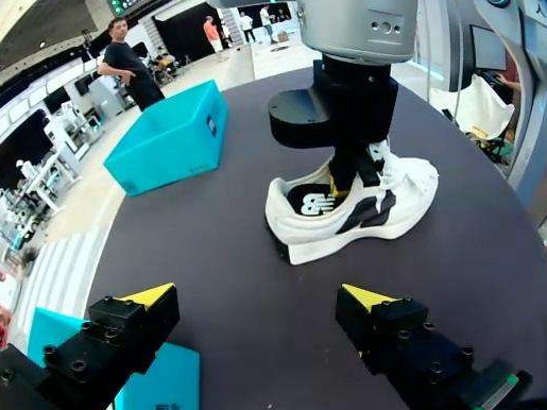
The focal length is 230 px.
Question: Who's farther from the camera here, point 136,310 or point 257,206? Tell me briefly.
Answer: I think point 257,206.

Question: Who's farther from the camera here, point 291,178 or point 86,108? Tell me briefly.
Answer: I think point 86,108.

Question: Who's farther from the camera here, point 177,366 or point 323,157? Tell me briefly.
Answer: I think point 323,157.

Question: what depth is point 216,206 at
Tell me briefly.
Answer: Estimated at 446 millimeters.

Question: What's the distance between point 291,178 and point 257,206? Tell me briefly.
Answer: I'd say 88 millimeters.

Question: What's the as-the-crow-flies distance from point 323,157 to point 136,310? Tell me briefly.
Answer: About 447 millimeters, straight-line.

